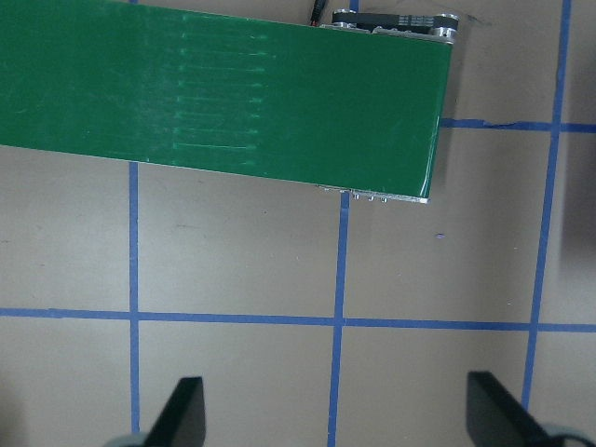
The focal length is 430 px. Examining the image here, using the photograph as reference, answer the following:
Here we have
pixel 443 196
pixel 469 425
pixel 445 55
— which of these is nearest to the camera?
pixel 469 425

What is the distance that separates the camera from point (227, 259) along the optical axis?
512 millimetres

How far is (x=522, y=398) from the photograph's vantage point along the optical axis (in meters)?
0.540

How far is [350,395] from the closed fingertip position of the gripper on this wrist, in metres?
0.411

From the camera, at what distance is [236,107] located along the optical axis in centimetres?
42.2

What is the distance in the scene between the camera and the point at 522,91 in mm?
492

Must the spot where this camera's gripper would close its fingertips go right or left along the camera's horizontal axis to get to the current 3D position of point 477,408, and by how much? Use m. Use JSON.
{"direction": "right", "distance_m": 0.044}

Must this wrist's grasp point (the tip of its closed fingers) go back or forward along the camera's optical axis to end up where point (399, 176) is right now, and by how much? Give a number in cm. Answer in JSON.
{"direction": "forward", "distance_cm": 27.0}

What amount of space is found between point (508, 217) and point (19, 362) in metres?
0.619

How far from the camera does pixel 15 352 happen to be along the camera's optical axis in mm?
523

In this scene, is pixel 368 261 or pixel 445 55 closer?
pixel 445 55

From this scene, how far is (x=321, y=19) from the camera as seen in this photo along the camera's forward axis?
478 millimetres

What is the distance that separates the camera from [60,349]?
52.3 centimetres

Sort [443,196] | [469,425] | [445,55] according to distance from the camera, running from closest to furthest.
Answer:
[469,425] < [445,55] < [443,196]

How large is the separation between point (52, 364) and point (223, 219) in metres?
0.279

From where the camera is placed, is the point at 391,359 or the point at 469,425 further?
the point at 391,359

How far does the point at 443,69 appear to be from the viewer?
0.419 meters

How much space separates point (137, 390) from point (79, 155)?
0.958ft

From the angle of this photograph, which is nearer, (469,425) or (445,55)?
(469,425)

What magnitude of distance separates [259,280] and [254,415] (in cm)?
17.4

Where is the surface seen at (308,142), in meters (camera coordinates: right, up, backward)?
(0.005, 0.078, -0.426)

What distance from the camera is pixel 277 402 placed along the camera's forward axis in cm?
53.6

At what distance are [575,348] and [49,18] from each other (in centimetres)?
69.4

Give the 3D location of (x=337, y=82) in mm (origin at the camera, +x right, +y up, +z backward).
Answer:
(33, 135, -421)

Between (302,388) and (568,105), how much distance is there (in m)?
0.462

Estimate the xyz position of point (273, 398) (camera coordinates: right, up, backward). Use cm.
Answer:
(-3.8, -22.1, -53.5)

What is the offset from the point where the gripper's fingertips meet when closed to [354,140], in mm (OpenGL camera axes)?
(39, 140, -267)
